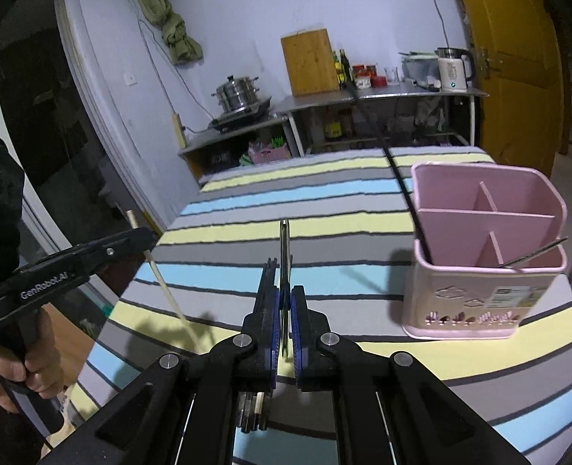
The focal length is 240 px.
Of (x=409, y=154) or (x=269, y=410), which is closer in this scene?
(x=269, y=410)

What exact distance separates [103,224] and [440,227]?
369.9 centimetres

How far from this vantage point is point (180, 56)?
3.953ft

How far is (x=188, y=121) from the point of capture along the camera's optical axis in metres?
1.408

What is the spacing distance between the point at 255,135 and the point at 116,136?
2.734ft

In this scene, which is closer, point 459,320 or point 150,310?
point 459,320

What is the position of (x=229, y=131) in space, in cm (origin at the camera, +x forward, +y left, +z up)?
(122.5, 31.4, 57.0)

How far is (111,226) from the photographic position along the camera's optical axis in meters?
2.658

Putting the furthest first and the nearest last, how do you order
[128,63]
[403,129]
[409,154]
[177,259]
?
[403,129]
[128,63]
[409,154]
[177,259]

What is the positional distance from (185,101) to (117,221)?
2169 mm

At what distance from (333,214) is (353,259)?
0.105 m

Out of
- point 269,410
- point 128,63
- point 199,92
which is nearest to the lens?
point 269,410

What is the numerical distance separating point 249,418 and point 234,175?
59.1cm

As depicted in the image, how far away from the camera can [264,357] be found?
0.073m

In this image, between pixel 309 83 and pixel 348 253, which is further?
pixel 309 83

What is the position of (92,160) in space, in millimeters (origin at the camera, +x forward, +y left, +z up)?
(2258, 2581, 976)

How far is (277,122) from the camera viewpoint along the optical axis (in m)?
1.131

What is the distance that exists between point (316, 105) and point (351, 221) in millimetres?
924

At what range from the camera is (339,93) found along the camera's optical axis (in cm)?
115.9

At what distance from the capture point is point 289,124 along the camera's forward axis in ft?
3.793

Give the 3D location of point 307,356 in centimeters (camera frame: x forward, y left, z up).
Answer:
(7.4, -0.8, -4.3)

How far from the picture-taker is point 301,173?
53.4cm

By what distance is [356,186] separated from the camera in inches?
16.76
